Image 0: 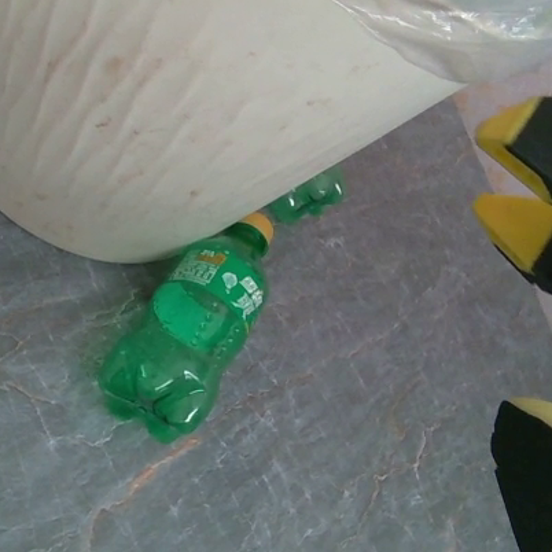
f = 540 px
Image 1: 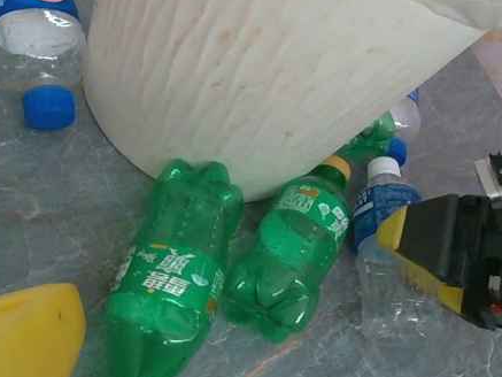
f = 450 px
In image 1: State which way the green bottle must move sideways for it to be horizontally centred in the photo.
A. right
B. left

B

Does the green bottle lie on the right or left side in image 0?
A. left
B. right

A

